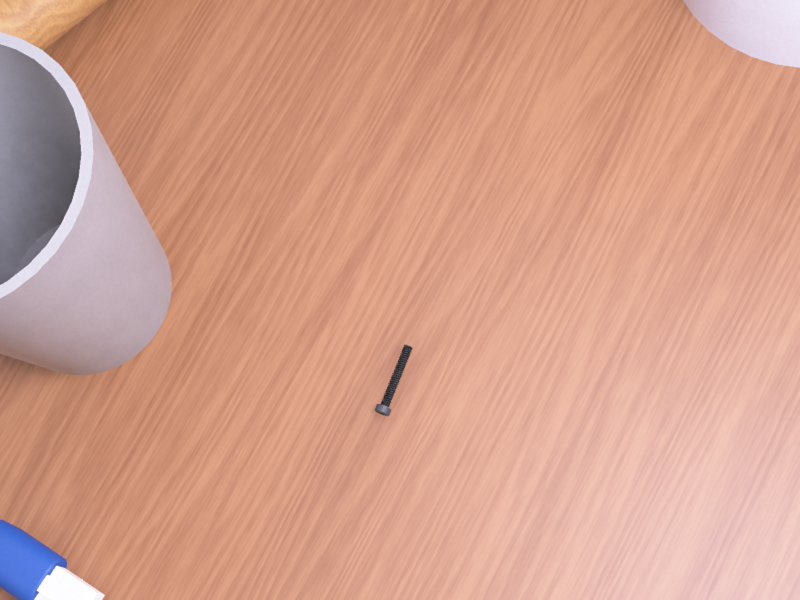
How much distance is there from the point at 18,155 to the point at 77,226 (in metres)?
0.079

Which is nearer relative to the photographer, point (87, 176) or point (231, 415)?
point (87, 176)

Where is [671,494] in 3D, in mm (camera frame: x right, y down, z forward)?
(76, 54, 378)

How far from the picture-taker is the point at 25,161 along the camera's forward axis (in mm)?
393

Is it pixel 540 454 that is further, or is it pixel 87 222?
pixel 540 454

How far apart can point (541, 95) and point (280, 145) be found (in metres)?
0.083

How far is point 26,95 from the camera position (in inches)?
14.15

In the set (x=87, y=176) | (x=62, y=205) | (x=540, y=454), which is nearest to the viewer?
(x=87, y=176)

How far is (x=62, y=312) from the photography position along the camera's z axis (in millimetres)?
347

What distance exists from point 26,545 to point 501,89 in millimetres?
197

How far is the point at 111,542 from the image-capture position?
1.302 ft

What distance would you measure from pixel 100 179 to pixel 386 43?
0.134m

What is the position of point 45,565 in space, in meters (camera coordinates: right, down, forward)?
(-0.101, 0.076, 0.386)

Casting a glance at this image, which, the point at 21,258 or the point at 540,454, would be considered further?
the point at 21,258

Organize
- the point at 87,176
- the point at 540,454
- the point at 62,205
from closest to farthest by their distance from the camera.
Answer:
the point at 87,176 < the point at 540,454 < the point at 62,205

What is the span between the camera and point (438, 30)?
43.1 cm

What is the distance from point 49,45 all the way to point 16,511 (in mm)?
151

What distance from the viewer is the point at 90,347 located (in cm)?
38.3

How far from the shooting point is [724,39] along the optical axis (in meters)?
0.414

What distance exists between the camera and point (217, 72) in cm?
43.8

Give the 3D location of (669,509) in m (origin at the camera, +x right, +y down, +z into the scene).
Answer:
(0.075, 0.058, 0.377)

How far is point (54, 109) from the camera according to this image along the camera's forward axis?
0.360 meters

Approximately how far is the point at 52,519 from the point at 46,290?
101mm
